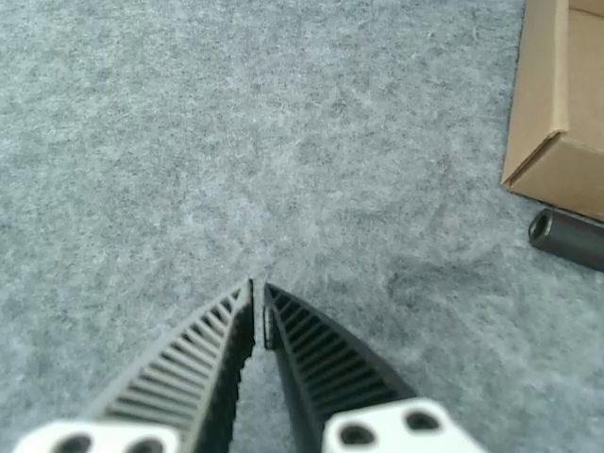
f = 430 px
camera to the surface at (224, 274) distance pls about 17.9 cm
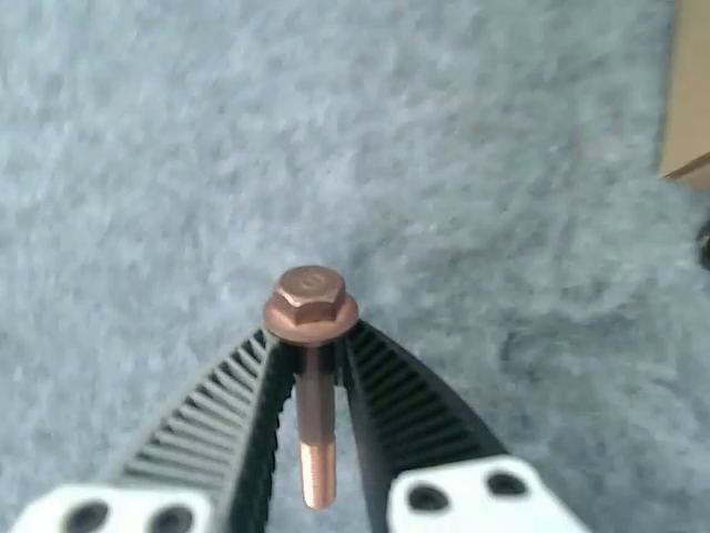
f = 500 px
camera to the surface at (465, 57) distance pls about 19.6 cm
